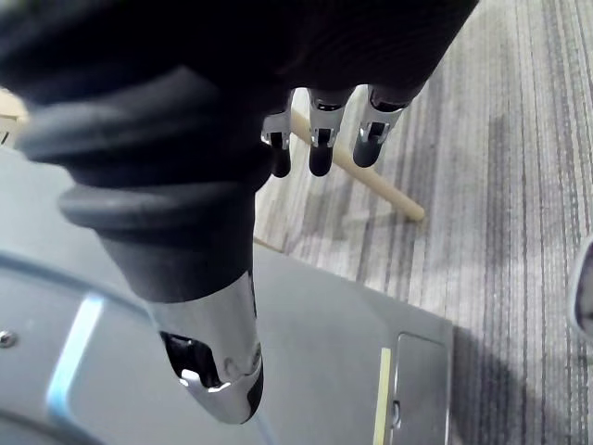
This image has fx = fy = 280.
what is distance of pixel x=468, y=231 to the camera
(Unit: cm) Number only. 39.5
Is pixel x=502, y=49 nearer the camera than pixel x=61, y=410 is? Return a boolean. False
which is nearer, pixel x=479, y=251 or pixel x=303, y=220 pixel x=479, y=251
